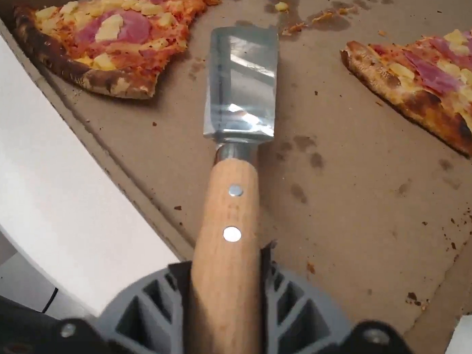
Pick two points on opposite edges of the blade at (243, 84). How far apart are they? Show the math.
Real span ≈ 4.0 cm
Endpoints: (207, 82), (276, 87)
Apparent span = √((276 − 207)² + (87 − 82)²) = 69 px
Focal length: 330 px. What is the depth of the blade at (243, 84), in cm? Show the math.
Distance from the camera = focal length × real span / apparent span = 330 × 4.0 / 69 = 19.1 cm
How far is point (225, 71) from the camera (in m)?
0.194
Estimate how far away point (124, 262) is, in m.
0.190
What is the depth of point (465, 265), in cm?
18.4
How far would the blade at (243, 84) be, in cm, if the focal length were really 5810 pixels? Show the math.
Distance from the camera = focal length × real span / apparent span = 5810 × 4.0 / 69 = 336.8 cm
